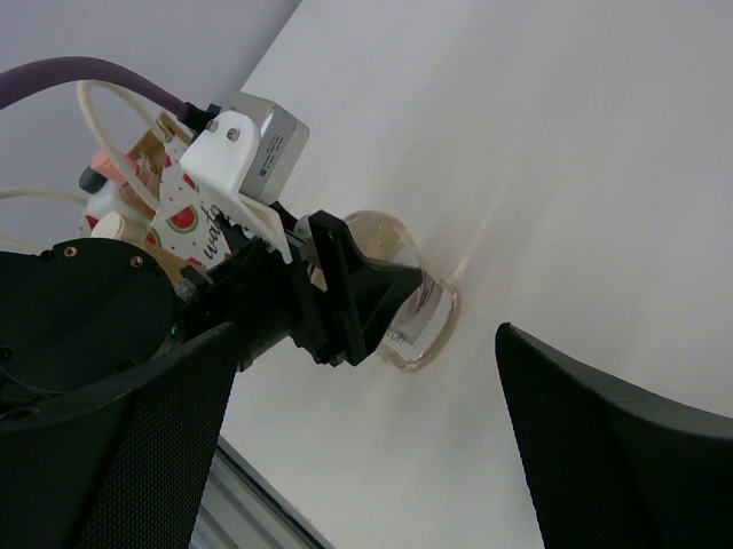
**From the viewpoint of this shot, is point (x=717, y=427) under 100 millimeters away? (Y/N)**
Y.

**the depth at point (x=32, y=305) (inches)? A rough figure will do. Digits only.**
6

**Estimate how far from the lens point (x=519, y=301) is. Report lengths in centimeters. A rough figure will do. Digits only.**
38

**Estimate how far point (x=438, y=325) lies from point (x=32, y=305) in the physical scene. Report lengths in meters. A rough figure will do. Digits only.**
0.30

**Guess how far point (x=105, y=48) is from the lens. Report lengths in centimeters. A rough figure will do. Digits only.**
66

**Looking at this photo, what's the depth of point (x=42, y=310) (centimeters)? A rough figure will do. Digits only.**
15

